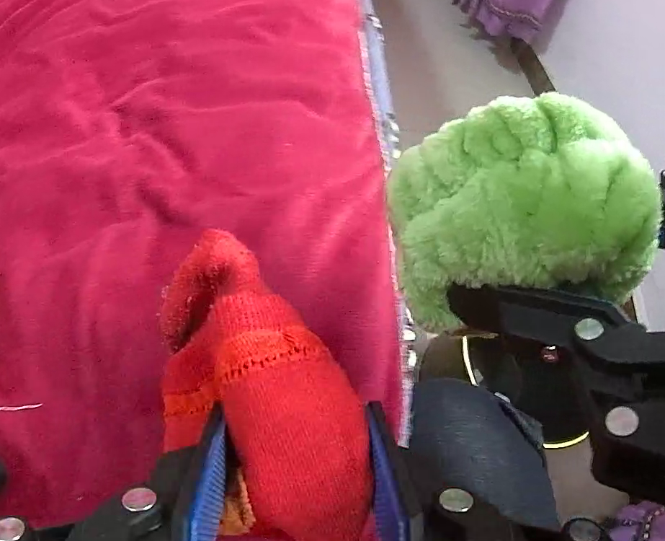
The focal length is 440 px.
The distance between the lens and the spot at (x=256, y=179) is 21.8 cm.
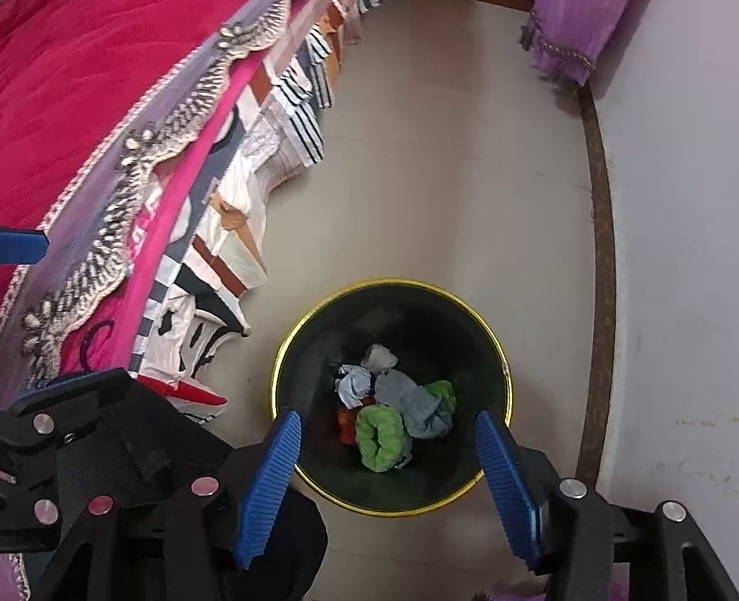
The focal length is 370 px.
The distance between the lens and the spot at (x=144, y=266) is 31.1 cm.
